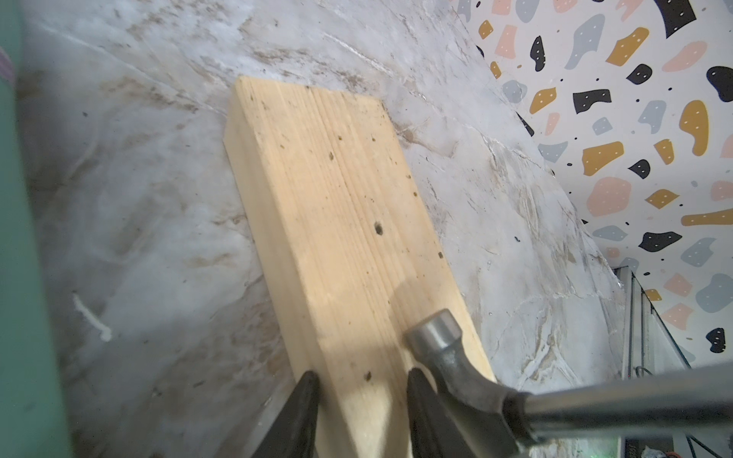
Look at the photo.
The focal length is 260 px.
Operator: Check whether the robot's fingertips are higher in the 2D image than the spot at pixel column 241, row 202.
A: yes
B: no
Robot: B
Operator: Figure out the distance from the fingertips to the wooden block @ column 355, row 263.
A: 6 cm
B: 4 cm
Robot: B
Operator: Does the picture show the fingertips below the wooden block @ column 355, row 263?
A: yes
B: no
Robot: A
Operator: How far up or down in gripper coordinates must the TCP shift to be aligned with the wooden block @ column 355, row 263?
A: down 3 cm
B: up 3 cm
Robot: B
